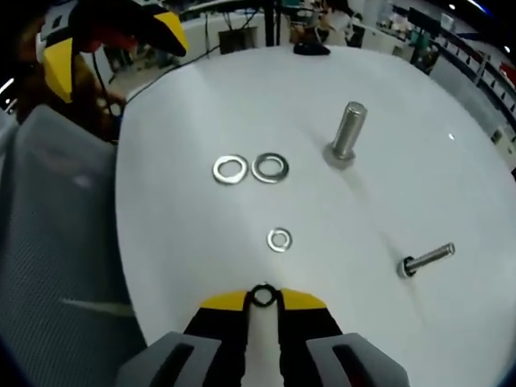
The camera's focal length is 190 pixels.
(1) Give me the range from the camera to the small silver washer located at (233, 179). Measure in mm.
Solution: About 175 mm.
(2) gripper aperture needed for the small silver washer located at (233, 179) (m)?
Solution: About 0.035 m.
